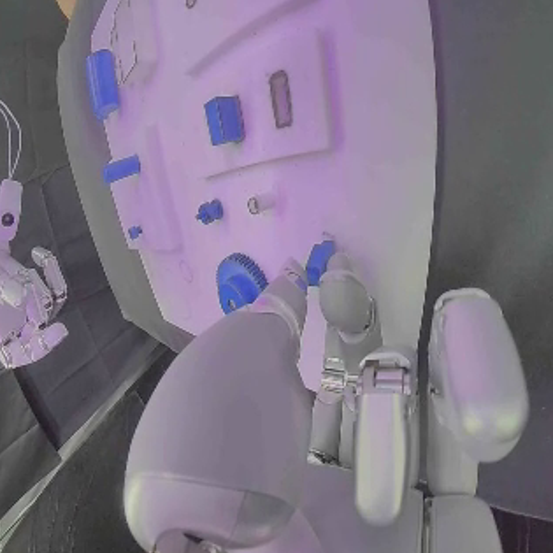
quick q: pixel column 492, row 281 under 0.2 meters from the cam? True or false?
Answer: true
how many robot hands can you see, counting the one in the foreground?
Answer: two hands
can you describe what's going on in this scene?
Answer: robot fingers are reaching over a pale board with a purplish tint. several blue parts are spread across it, including a toothed gear and a few blocky or rounded pieces. the area around the board is dark.
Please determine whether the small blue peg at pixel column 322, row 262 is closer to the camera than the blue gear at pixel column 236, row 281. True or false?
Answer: true
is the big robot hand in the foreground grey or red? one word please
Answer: grey
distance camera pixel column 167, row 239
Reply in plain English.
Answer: Pixel column 167, row 239 lies at roughly 0.248 meters from the camera.
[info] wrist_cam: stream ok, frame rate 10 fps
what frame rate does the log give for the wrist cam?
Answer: 10 fps
